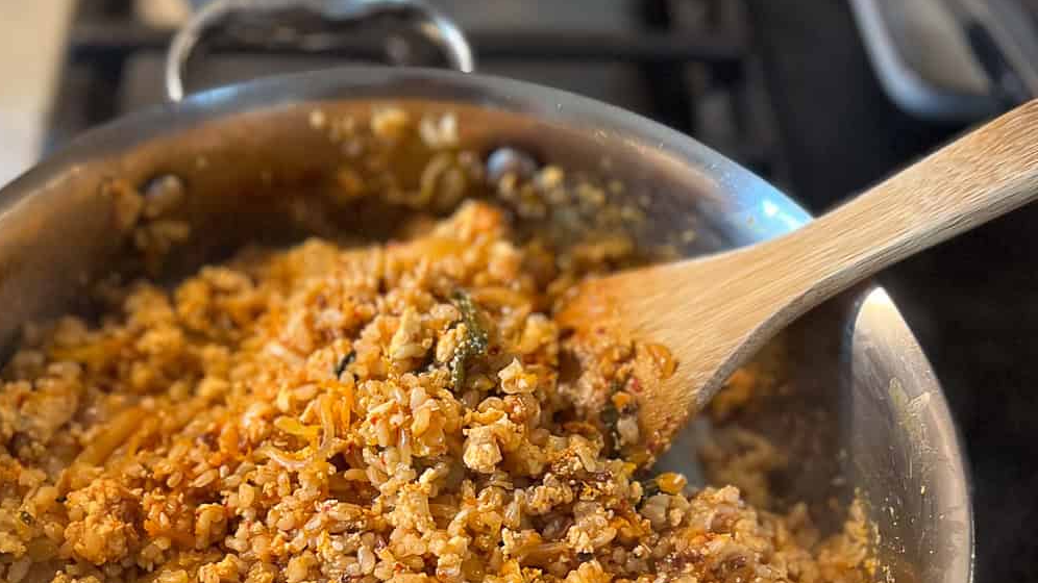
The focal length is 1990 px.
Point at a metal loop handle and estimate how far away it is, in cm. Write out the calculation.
Position in the image: (318, 24)
Opposite edges: (175, 34), (455, 24)
Apparent span = sqrt((455 - 175)^2 + (34 - 24)^2) = 280 px
Physical span: about 9.2 cm
Depth = focal length * physical span / apparent span = 1990 * 9.2 / 280 = 65.4 cm
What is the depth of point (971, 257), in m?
0.653
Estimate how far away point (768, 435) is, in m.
0.606
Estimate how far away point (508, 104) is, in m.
0.596
